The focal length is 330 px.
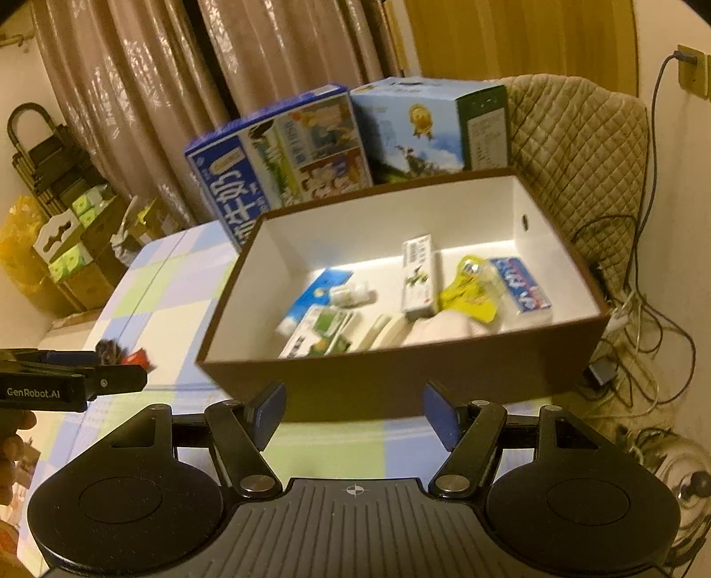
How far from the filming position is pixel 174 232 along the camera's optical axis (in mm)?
1215

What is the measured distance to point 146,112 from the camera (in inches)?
49.79

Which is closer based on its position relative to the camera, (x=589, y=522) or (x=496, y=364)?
(x=589, y=522)

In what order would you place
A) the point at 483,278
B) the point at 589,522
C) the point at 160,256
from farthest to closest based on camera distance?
the point at 160,256
the point at 483,278
the point at 589,522

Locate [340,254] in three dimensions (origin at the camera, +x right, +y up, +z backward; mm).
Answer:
(-19, 78, -473)

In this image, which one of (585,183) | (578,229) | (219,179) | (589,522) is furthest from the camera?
(578,229)

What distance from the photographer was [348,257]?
476 millimetres

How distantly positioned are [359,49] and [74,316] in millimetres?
1763

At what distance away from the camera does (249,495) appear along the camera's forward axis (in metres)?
0.05

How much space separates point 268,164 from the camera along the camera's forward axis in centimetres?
49.1

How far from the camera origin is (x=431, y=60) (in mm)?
470

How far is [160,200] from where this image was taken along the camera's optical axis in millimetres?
1169

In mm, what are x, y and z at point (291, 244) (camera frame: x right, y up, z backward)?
(-89, 91, -463)

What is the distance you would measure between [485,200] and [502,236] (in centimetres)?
6.7

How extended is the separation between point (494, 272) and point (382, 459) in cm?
22.2

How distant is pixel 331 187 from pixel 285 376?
0.39 meters

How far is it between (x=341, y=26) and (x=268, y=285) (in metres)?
1.19

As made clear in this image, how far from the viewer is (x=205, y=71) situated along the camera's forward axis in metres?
1.11

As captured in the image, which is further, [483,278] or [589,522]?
[483,278]

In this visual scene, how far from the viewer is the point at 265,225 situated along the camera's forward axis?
437 millimetres

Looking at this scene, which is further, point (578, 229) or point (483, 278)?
point (578, 229)

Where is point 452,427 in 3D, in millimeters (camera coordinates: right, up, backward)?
(31, -37, -97)

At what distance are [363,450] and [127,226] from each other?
1.32m
